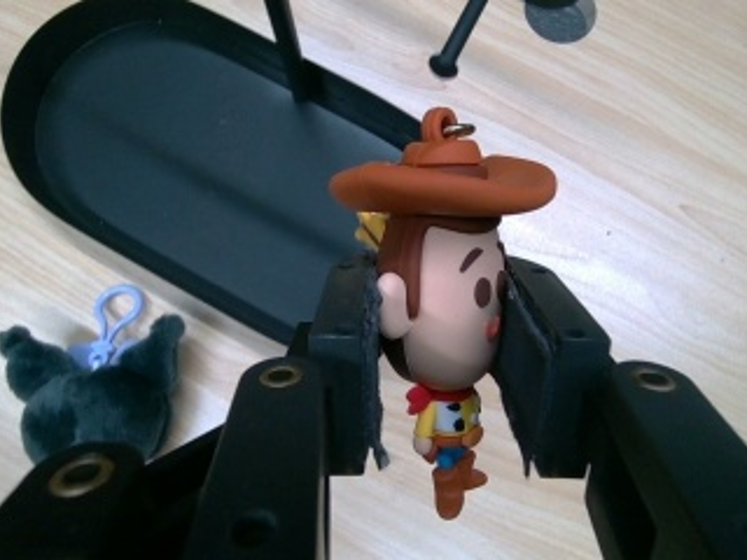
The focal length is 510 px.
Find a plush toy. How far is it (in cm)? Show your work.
Pixel: (92, 388)
Edge pixels: (8, 376), (176, 372)
Span in the image = √((176 - 8)² + (376 - 372)²) = 168 px
Actual span ≈ 8.5 cm
Distance = focal length × actual span / span in the image = 510 × 8.5 / 168 = 25.8 cm
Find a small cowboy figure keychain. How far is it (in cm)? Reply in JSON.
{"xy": [433, 201], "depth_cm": 8.4}
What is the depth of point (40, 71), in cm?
31.3
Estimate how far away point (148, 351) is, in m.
0.28
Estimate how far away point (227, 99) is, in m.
0.33
